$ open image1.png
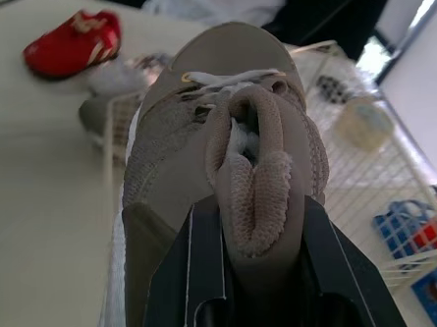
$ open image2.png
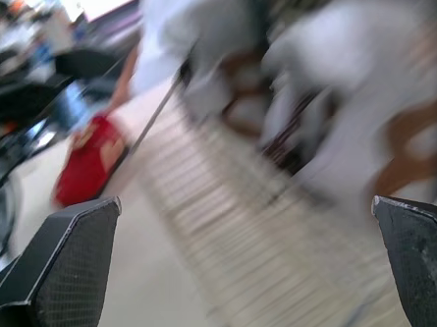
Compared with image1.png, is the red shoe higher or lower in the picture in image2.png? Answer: Lower.
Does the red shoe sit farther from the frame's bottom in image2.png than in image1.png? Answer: No.
